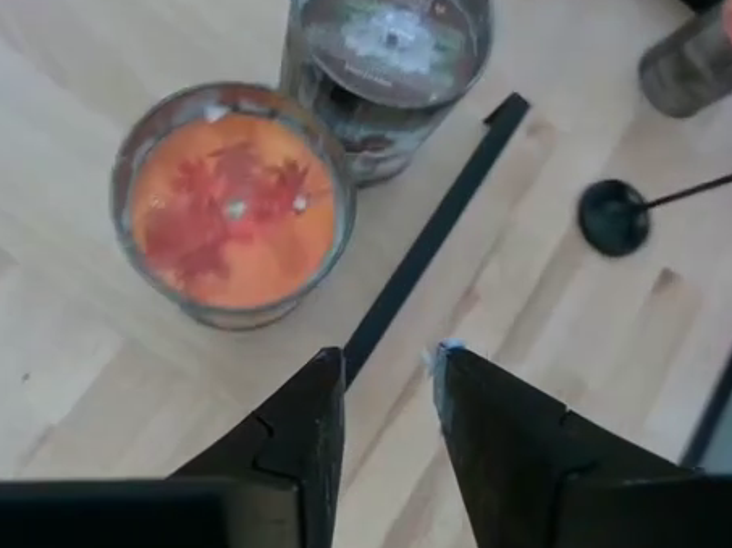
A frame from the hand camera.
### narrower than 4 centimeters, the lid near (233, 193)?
no

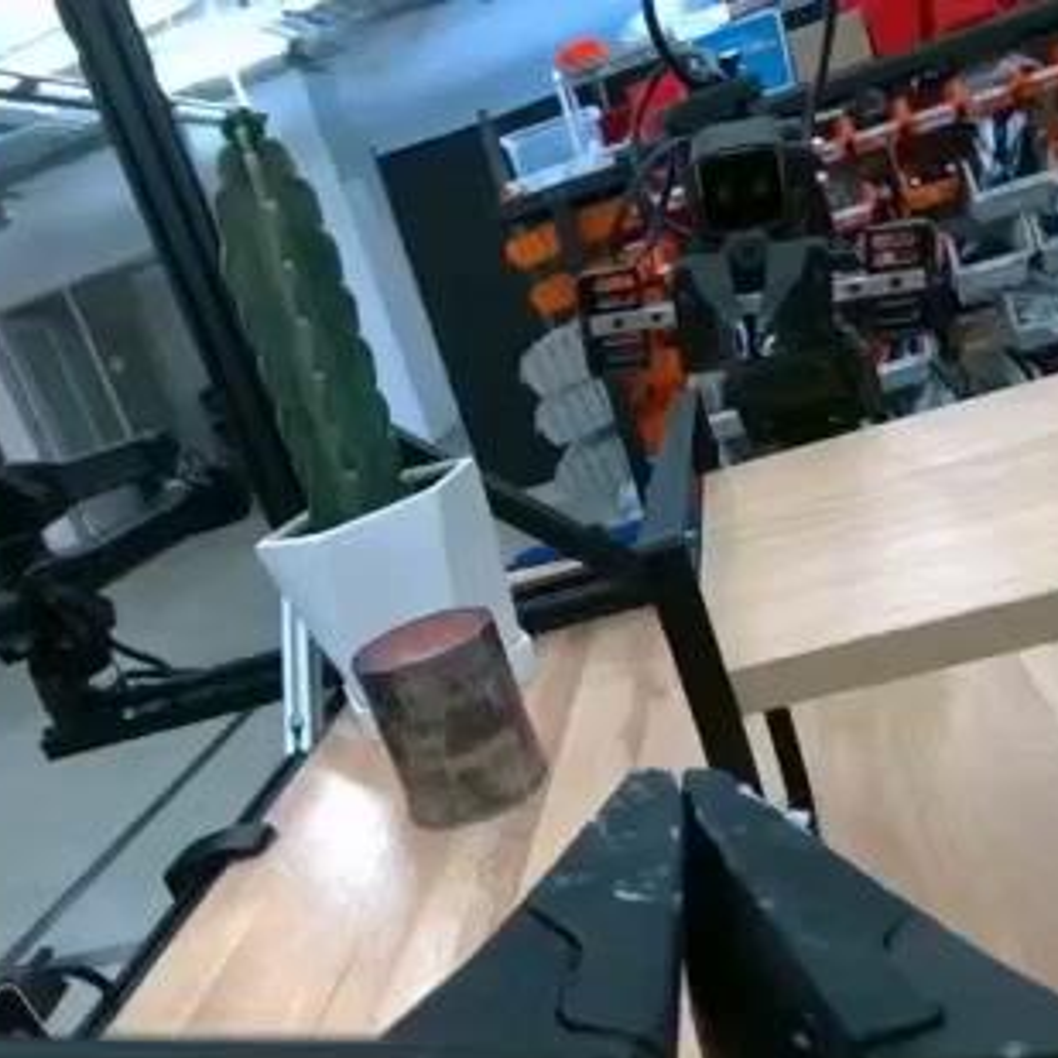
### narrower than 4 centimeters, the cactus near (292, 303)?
no

